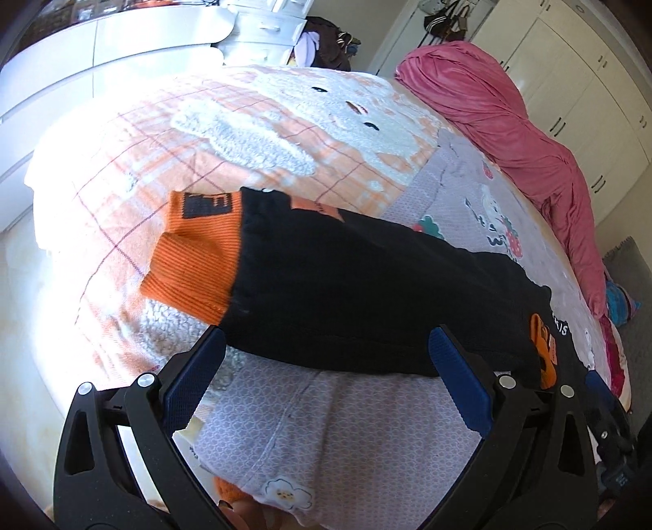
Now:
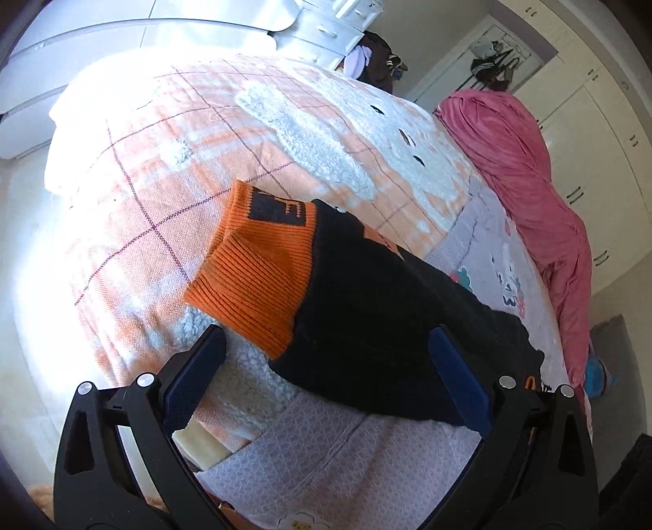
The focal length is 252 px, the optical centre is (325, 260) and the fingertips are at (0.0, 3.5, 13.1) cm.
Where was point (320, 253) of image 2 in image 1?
[248, 232]
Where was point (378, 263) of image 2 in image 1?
[314, 230]
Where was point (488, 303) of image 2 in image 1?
[465, 246]
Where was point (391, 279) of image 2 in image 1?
[332, 242]
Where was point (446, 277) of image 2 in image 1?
[406, 229]
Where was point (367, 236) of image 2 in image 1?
[295, 206]
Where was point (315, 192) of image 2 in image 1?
[247, 182]
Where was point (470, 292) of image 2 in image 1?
[440, 238]
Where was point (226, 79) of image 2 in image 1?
[163, 107]
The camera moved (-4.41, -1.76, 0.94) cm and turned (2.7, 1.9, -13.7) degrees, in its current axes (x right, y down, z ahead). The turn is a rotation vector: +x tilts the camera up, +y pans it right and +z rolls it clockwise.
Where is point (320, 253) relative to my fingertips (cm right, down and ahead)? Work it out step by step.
In image 1: (248, 232)
Lens distortion: small
Corrected for the turn = (248, 232) rotated by (-2.7, -1.9, 13.7) degrees = (247, 225)
Disparity in x = 247 - 320 = -73 px
Pixels from centre = 247 - 325 = -78 px
Depth = (focal length * move right - pixels from centre * move ahead) / disparity = (252 * (-4.41) - (-78) * 0.94) / (-73) = (-1111.32 - (-73.32)) / (-73) = -1038 / (-73) = 14.2 cm
Right of the camera = (x - centre x) * depth / focal length = (320 - 325) * 14.2 / 252 = -0.3 cm
Down from the camera = (y - centre y) * depth / focal length = (253 - 260) * 14.2 / 252 = -0.4 cm
Offset = (right, down, depth) - fingertips = (-0.3, -0.4, 14.2) - (0.0, 3.5, 13.1) = (-0.3, -3.9, 1.1) cm
Between the fingers? no
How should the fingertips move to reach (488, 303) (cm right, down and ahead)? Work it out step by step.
In image 1: (465, 246)
Lens distortion: too large to triangulate
Estimated depth: about 26.1 cm
Right of the camera: about 20.2 cm
Down from the camera: about 5.4 cm
Offset = (right, down, depth) - fingertips = (20.2, 5.4, 26.1) - (0.0, 3.5, 13.1) = (20.2, 1.9, 13.0) cm
Between the fingers? no
